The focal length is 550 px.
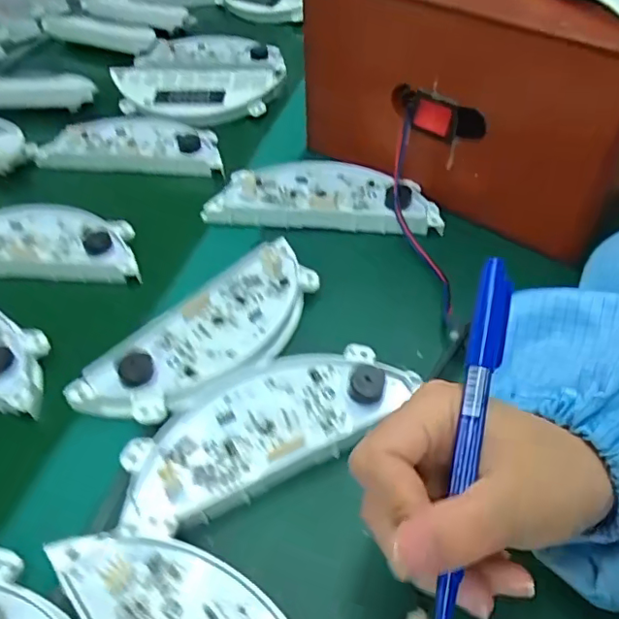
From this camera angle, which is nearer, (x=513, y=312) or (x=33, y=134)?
(x=513, y=312)

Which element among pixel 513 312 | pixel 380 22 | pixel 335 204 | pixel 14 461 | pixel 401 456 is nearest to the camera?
pixel 401 456

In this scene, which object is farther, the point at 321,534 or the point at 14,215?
the point at 14,215

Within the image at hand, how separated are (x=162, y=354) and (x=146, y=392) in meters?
0.028

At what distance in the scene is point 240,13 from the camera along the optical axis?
802mm

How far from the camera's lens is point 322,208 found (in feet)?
1.418

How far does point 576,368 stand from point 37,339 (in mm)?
325

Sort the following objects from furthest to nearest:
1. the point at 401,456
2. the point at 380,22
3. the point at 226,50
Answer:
the point at 226,50
the point at 380,22
the point at 401,456

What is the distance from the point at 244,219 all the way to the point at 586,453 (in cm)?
30.5

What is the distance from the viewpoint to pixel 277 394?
32.0cm

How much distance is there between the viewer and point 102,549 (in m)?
0.252

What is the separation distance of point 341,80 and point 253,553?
361 millimetres

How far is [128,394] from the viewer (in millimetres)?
316

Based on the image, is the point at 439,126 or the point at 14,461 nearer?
the point at 14,461

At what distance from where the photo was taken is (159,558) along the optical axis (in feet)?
0.819

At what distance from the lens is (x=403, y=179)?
456 mm

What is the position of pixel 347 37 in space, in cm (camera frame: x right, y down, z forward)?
(2.9, -20.4, 41.6)

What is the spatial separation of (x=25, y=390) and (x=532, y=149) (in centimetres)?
36.8

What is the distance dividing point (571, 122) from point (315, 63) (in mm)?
211

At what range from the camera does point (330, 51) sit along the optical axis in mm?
438

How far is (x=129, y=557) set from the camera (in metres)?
0.250

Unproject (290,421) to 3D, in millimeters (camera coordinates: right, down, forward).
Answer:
(-11, 62, 307)

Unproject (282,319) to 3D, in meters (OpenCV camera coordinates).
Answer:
(-0.017, 0.007, 0.360)
